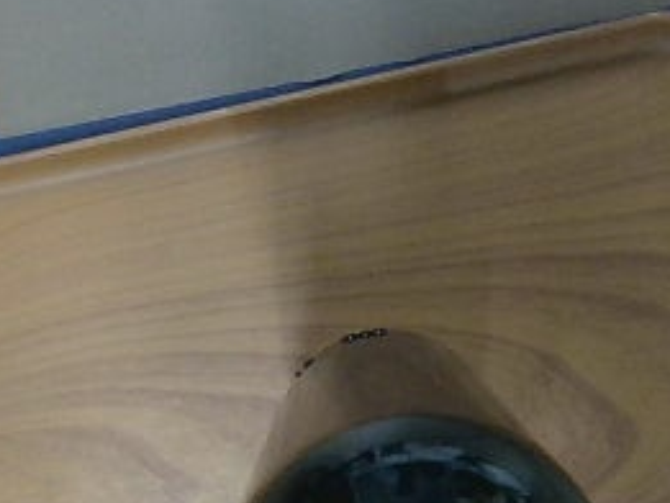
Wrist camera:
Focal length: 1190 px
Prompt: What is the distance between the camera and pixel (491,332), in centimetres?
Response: Pixel (491,332) sits about 39.2 centimetres away.

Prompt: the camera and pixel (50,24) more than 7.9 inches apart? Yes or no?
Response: yes

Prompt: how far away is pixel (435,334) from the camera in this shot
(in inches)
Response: I'd estimate 15.4 inches.

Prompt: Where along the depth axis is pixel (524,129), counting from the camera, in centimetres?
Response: 39.2 centimetres from the camera.

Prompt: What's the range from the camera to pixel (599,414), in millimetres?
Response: Estimated at 390 millimetres.

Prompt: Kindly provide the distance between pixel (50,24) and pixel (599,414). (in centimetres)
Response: They're about 22.2 centimetres apart.

